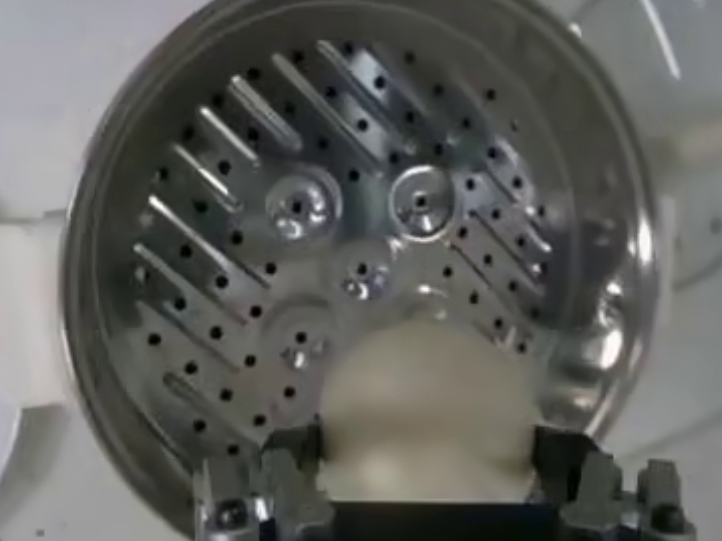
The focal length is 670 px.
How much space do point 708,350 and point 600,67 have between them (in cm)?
44.8

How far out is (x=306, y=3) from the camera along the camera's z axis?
324mm

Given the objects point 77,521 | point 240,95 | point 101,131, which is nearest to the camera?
point 101,131

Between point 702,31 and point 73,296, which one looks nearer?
point 73,296

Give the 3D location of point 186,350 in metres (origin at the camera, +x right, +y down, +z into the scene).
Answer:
(-0.093, 0.043, 0.361)

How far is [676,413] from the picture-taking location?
2.164ft

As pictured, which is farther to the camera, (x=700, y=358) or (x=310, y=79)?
(x=700, y=358)

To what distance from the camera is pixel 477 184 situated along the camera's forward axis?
0.395m

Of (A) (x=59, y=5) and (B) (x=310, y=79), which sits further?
(A) (x=59, y=5)

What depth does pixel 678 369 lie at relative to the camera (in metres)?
0.652

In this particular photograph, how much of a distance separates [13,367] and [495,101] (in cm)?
28.6

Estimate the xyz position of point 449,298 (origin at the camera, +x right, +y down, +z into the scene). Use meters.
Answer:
(0.054, 0.017, 0.399)

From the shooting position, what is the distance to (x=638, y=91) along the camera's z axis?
59.1cm

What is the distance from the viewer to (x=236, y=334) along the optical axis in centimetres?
36.9

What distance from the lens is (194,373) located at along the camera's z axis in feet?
1.202

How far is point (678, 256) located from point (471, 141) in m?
0.350

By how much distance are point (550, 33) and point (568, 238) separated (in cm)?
13.7

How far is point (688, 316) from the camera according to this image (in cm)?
64.6

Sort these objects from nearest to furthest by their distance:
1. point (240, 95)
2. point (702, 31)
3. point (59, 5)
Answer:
1. point (240, 95)
2. point (59, 5)
3. point (702, 31)

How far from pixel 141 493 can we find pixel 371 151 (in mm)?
207

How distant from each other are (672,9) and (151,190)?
498mm

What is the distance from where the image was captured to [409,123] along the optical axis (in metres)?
0.376

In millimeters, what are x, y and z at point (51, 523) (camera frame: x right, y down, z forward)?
(-225, 185, 490)
